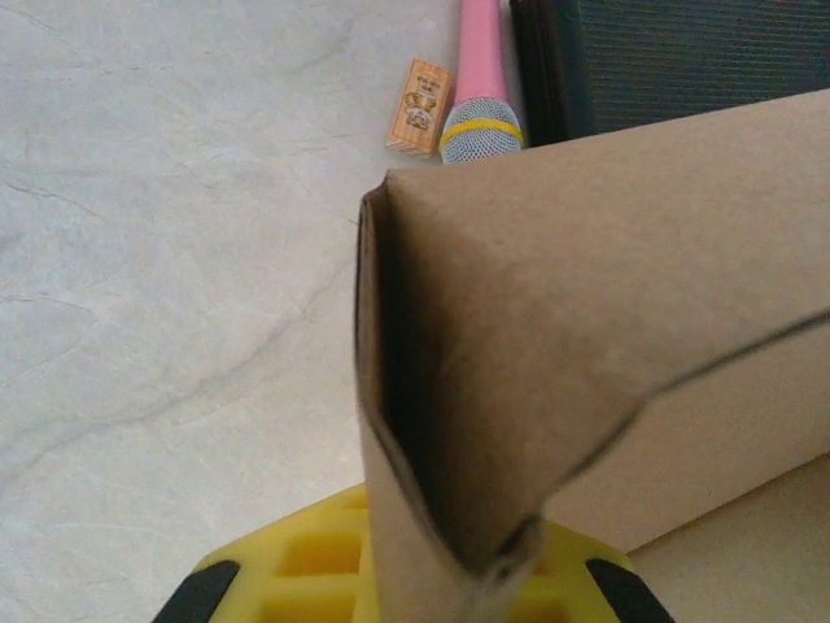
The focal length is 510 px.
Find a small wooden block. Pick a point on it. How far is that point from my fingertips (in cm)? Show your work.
Where the fingertips would meet: at (412, 506), depth ≈ 9.3 cm
Small wooden block: at (422, 107), depth ≈ 32.9 cm
Forward = object depth − fingertip depth = 32.9 − 9.3 = 23.6 cm
Right of the fingertips ≈ 0.9 cm
Down from the fingertips ≈ -16.9 cm
Total distance = √(forward² + right² + down²) = √(23.6² + 0.9² + (-16.9)²) = 29.0 cm
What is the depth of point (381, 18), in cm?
34.4
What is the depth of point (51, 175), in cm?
28.8
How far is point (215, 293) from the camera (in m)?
0.302
